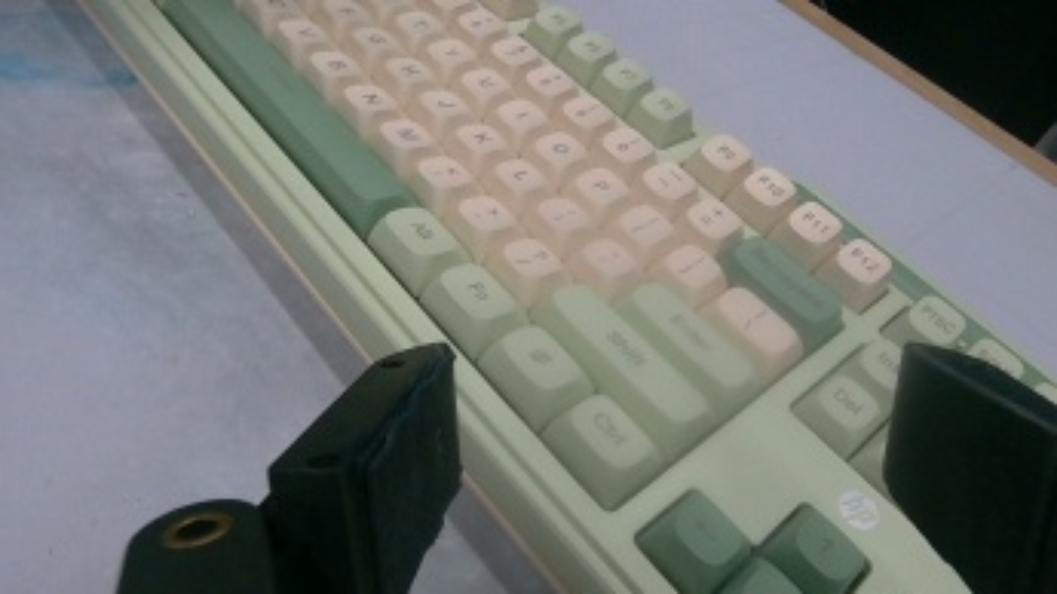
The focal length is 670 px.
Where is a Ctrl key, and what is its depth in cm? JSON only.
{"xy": [595, 439], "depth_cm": 14.3}
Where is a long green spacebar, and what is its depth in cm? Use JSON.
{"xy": [314, 133], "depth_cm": 18.0}
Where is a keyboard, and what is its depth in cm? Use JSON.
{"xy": [507, 206], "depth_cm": 18.6}
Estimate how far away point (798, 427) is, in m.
0.166
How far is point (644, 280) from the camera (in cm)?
18.1
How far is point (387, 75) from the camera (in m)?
0.206
